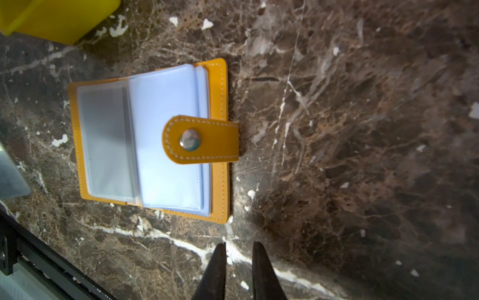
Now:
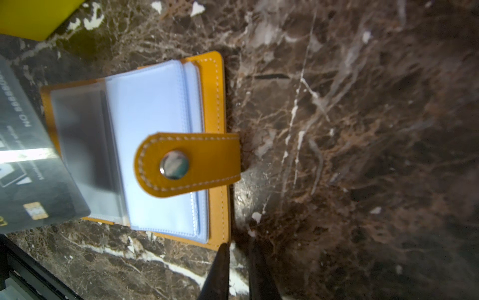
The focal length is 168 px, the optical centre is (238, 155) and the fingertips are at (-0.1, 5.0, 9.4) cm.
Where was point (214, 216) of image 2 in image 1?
[216, 193]
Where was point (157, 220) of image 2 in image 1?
[166, 197]
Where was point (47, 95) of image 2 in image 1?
[73, 91]
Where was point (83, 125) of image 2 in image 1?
[105, 116]
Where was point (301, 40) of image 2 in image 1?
[288, 52]
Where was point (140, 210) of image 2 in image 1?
[152, 190]
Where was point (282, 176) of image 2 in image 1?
[272, 159]
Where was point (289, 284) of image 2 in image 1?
[277, 251]
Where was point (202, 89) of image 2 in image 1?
[209, 88]
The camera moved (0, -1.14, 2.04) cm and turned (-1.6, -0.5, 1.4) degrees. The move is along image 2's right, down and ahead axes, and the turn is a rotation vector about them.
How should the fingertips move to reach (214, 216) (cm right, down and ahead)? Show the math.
Match in image 1: (216, 193)
Lens distortion: small
Corrected for the turn = (216, 193) rotated by (1.6, 0.5, -1.4) degrees = (218, 189)
Shift in y = 189 - 216 = -27 px
Pixels from centre = 189 - 155 = 34 px
Depth = (focal length * move down - pixels from centre * move ahead) / shift = (168 * (-1.14) - 34 * 2.04) / (-27) = (-191.52 - 69.36) / (-27) = -260.88 / (-27) = 9.7 cm
Right of the camera: about -1.4 cm
Down from the camera: about 3.3 cm
Offset = (right, down, depth) - fingertips = (-1.4, 3.3, 9.7) - (-0.1, 5.0, 9.4) = (-1.3, -1.7, 0.3) cm
Would the fingertips close on that exact spot? maybe
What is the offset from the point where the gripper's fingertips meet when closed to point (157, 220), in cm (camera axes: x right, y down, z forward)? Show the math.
Match in image 1: (166, 197)
Lens distortion: small
Corrected for the turn = (166, 197) rotated by (1.6, 0.5, -1.4) degrees = (169, 194)
Shift in y = 194 - 220 = -26 px
Pixels from centre = 194 - 155 = 39 px
Depth = (focal length * move down - pixels from centre * move ahead) / shift = (168 * (-1.14) - 39 * 2.04) / (-26) = (-191.52 - 79.56) / (-26) = -271.08 / (-26) = 10.4 cm
Right of the camera: about -5.1 cm
Down from the camera: about 3.8 cm
Offset = (right, down, depth) - fingertips = (-5.1, 3.8, 10.4) - (-0.1, 5.0, 9.4) = (-5.0, -1.2, 1.0) cm
Would the fingertips close on that exact spot? no
